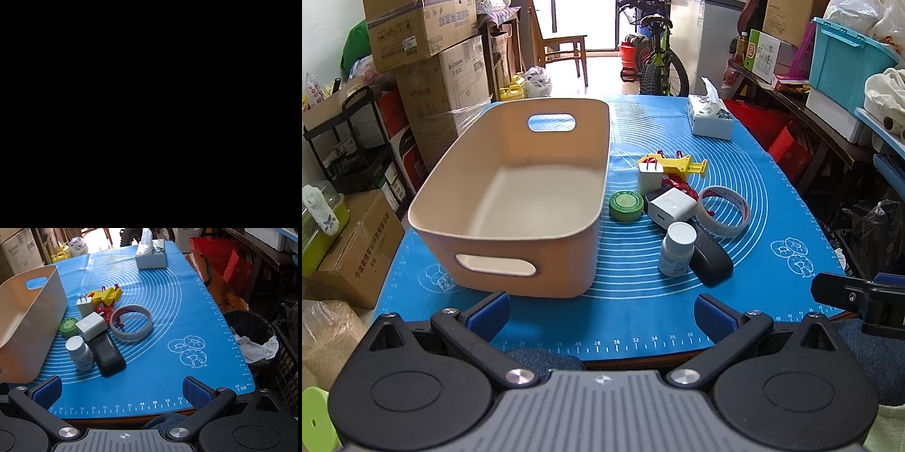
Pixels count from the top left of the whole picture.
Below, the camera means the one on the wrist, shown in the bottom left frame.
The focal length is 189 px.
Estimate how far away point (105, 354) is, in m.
0.333
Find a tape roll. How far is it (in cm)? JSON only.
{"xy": [131, 322], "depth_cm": 40.7}
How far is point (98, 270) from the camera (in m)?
0.624
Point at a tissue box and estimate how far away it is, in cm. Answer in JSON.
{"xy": [151, 257], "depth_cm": 53.0}
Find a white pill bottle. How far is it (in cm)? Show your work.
Pixel: (78, 350)
Opposite edges: (71, 359), (89, 348)
Apparent size = √((89 − 71)² + (359 − 348)²) = 21 px
Actual size ≈ 3.7 cm
Depth = focal length × actual size ÷ apparent size = 189 × 3.7 ÷ 21 = 33.3 cm
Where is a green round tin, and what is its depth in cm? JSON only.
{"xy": [69, 327], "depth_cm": 40.8}
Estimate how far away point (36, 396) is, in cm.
9.3
